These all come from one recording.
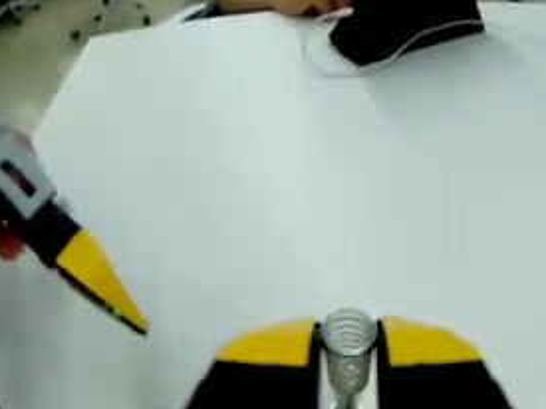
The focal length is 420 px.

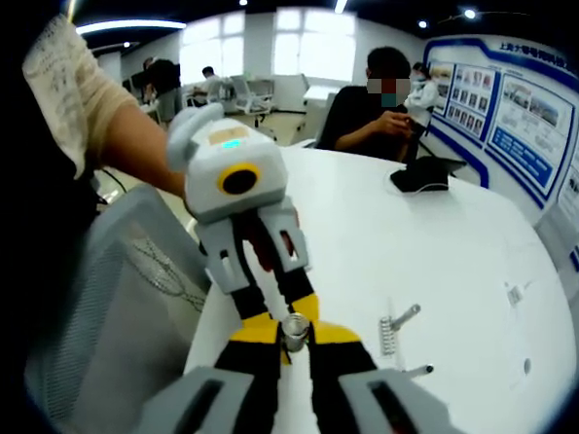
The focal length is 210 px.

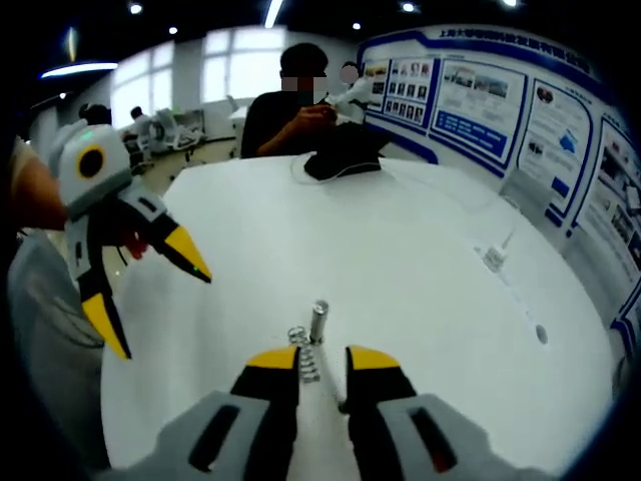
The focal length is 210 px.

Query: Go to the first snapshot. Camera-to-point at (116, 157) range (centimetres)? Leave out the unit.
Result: 35.4
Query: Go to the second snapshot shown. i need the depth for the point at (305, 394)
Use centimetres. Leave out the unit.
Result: 15.8
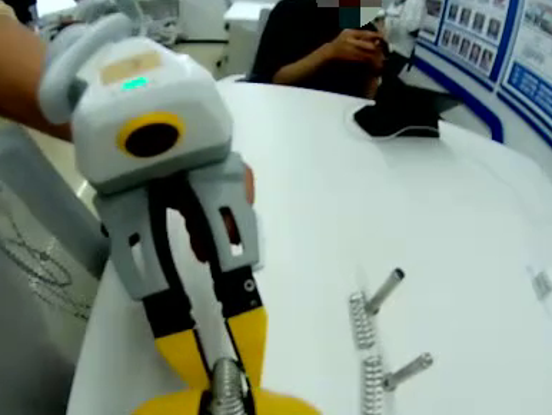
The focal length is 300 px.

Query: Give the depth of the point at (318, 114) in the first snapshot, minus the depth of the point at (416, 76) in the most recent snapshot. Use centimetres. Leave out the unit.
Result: -304.8
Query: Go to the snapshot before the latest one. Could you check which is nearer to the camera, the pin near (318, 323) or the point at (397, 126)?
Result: pin near (318, 323)
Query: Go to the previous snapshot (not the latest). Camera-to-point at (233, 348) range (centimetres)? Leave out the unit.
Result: 16.7
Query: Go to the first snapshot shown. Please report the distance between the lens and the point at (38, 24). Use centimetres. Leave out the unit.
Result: 304.9
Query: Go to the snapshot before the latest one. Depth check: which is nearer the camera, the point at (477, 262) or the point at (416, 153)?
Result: point at (477, 262)
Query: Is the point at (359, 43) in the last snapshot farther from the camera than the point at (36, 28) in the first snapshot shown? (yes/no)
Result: no
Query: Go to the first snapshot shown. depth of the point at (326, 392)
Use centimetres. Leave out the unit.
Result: 20.4
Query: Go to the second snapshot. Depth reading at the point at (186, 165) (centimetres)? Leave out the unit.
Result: 12.7
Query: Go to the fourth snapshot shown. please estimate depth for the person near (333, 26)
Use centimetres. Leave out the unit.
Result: 84.8
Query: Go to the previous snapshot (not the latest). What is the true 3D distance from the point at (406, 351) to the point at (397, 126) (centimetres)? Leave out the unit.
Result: 342.1
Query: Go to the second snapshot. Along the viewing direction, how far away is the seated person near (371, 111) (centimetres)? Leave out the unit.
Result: 80.3
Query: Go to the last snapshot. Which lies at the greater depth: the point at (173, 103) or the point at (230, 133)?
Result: point at (230, 133)
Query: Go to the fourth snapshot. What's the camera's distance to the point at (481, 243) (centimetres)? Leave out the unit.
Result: 37.1
